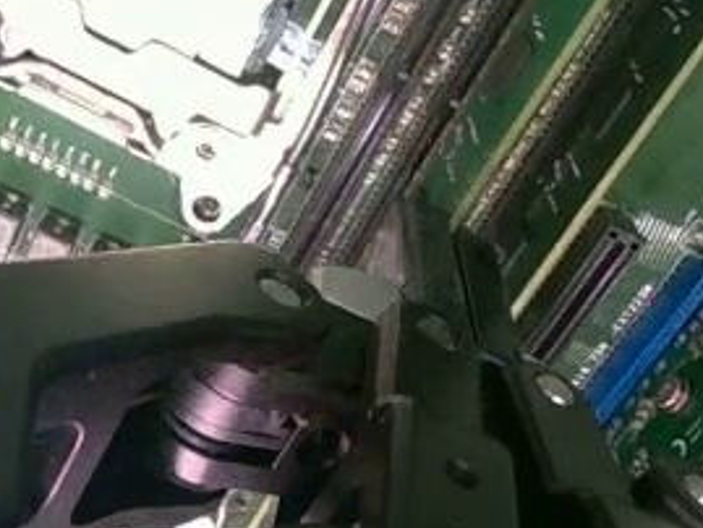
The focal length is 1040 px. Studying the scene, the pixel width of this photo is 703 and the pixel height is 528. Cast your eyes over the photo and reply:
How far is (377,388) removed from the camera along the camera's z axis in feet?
0.381

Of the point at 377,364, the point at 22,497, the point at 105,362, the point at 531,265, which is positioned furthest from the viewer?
the point at 531,265

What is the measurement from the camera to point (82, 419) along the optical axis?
0.098m

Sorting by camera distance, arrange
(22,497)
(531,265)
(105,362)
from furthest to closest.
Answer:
(531,265) → (105,362) → (22,497)

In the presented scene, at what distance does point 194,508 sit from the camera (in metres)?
0.108

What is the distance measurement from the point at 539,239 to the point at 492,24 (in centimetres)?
3.7

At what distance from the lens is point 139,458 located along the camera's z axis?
109 mm

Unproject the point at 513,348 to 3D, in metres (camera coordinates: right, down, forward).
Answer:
(0.022, 0.012, 0.140)

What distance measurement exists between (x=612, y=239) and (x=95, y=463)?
11.7 cm

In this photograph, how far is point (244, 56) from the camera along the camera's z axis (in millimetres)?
177

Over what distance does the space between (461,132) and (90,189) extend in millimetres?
70

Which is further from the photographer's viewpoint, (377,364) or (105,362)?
(377,364)

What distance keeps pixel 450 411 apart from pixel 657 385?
0.088 meters

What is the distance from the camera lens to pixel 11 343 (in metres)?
0.088

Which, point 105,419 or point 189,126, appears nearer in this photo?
point 105,419

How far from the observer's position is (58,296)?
0.320 feet

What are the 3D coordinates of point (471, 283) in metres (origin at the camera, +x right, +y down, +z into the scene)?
(0.018, 0.003, 0.153)

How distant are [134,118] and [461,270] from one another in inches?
2.64

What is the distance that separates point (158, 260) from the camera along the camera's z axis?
11.2 cm

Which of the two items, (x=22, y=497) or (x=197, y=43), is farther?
(x=197, y=43)

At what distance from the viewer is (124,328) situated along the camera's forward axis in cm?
9.8

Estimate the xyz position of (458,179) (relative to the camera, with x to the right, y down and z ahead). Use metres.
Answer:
(0.018, -0.014, 0.178)

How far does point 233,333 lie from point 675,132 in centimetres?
10.9
